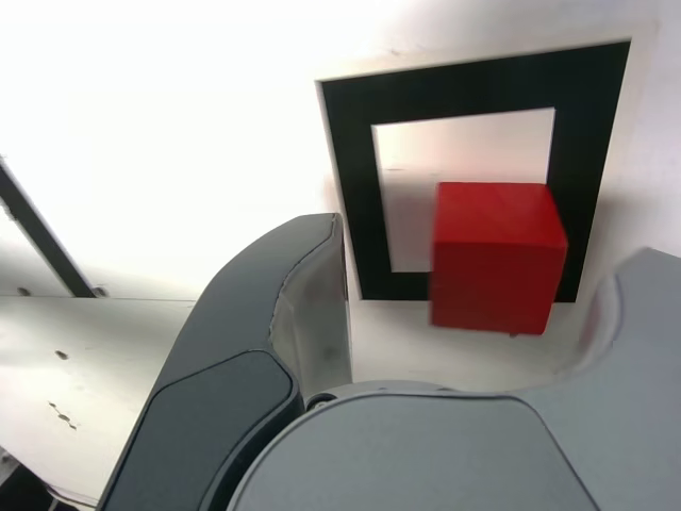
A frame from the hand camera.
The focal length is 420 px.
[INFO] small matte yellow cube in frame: No.
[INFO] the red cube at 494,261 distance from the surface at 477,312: 2.3 centimeters.
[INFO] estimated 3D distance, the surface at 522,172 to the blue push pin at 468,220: No blue push pin in this image.
